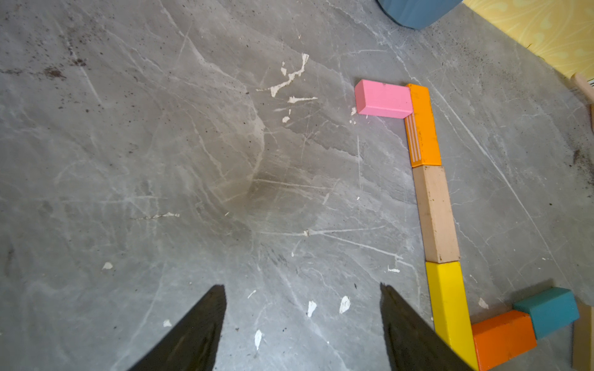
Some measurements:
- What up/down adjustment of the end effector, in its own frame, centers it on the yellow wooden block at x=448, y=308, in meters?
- 0.093 m down.
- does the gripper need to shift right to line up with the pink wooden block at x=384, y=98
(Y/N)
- Y.
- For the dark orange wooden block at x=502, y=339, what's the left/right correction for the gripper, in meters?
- 0.198 m right.
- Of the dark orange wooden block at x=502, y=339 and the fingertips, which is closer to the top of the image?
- The fingertips.
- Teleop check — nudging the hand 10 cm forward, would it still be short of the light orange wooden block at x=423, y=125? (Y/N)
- Y.
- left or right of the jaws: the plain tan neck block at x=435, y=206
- Right.
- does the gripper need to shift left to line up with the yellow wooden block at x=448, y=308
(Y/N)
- N.
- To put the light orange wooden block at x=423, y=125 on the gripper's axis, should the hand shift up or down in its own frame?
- Up.
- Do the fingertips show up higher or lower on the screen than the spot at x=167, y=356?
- Higher.
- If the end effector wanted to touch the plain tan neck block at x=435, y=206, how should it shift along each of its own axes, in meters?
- 0.135 m right, 0.027 m down, 0.109 m forward.
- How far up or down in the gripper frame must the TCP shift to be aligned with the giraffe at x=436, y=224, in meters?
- 0.040 m down.
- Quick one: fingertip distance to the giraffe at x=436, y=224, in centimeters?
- ~17.1 cm.
